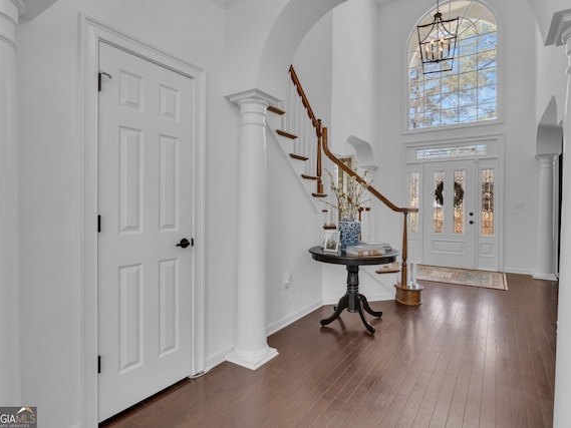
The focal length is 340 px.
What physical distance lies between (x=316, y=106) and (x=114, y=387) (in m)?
3.47

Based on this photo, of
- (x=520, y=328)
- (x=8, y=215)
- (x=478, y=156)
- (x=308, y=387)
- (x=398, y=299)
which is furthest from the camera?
(x=478, y=156)

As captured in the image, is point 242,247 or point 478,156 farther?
point 478,156

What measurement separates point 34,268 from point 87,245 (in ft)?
0.83

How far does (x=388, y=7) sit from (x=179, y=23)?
6775mm

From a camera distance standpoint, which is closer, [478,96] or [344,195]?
[344,195]

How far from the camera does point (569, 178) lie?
1.27 m

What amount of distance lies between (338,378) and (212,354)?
941 millimetres

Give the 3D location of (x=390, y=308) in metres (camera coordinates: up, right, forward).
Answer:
(-1.10, 1.23, 3.95)

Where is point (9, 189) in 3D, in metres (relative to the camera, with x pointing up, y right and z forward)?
(0.08, -0.91, 1.16)

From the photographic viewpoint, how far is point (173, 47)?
2.24m

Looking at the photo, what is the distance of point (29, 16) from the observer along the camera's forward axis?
1531 mm

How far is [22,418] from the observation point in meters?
1.33

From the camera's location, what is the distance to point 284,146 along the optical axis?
326cm

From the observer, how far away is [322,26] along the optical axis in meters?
4.23

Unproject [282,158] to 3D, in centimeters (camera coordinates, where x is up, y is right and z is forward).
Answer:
(53, -3, 326)

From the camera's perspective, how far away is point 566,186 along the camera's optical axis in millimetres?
1284

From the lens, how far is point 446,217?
6790 mm

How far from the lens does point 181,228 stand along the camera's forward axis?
231 cm

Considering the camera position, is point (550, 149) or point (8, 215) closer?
point (8, 215)

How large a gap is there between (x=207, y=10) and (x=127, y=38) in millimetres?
764

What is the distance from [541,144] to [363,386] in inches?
213

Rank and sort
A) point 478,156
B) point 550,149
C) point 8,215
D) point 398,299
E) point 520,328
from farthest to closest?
point 478,156
point 550,149
point 398,299
point 520,328
point 8,215
